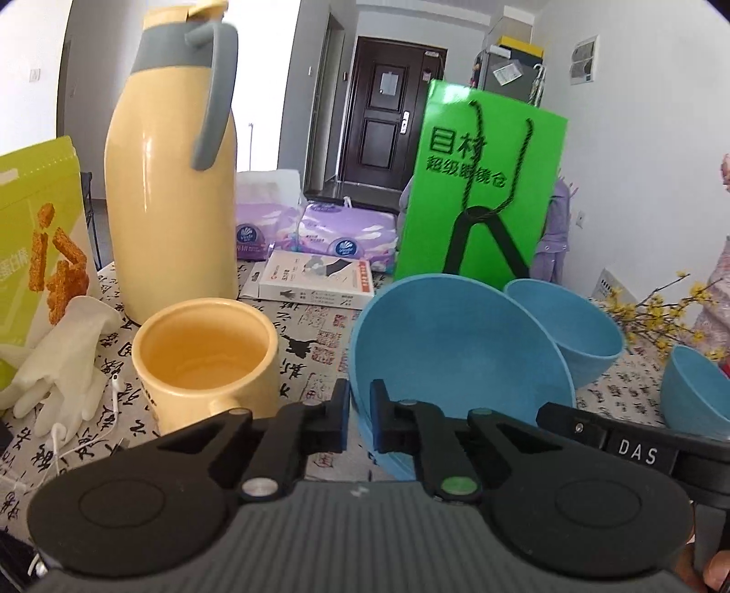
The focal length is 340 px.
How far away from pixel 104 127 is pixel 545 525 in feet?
12.679

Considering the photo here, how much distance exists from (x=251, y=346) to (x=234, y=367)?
3.1 cm

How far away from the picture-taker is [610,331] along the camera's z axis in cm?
30.3

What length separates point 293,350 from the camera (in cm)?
31.0

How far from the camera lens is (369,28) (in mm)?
3421

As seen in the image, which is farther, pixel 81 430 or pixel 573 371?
pixel 573 371

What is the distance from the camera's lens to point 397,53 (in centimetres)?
360.1

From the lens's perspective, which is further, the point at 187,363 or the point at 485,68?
the point at 485,68

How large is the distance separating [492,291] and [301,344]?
18.2 centimetres

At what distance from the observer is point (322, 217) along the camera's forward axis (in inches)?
17.94

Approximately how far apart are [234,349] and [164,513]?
0.202 metres

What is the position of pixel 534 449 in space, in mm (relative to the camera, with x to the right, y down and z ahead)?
(44, 37, 73)

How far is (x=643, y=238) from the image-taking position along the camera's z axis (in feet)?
3.400

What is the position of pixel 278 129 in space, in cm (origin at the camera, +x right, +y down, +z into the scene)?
(-62.5, -130.8, 227.0)

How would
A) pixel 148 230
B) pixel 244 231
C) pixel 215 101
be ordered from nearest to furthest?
1. pixel 215 101
2. pixel 148 230
3. pixel 244 231

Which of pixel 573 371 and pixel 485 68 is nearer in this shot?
pixel 573 371

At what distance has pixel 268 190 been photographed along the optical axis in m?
0.433

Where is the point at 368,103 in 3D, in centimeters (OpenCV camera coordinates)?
(9.4, -269.7, 401.9)

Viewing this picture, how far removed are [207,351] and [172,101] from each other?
201mm

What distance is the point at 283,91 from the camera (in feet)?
6.932

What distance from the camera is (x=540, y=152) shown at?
0.328 m

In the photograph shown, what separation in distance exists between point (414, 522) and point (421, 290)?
179 mm

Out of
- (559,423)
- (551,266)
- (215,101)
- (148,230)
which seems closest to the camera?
(559,423)
